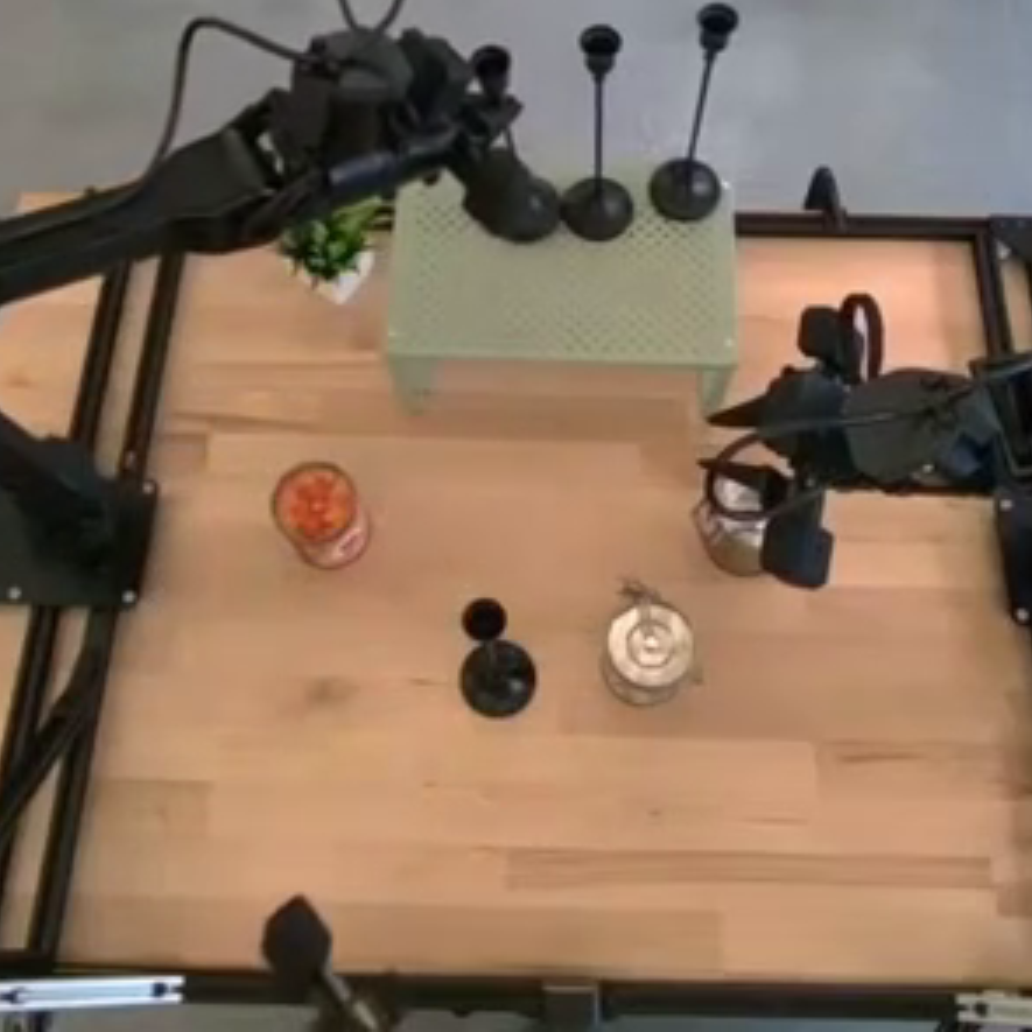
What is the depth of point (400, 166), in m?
0.80
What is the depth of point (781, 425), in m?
0.69
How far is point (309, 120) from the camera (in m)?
0.73
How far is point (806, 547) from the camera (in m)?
0.72
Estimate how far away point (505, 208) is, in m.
0.81
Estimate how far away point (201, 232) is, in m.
0.73
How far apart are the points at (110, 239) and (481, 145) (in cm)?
27.7
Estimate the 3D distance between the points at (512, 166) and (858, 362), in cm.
28.3
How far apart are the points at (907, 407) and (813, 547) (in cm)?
14.2
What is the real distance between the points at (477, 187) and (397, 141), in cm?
6.7
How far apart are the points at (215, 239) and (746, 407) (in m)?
0.38
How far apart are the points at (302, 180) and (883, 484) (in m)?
0.42
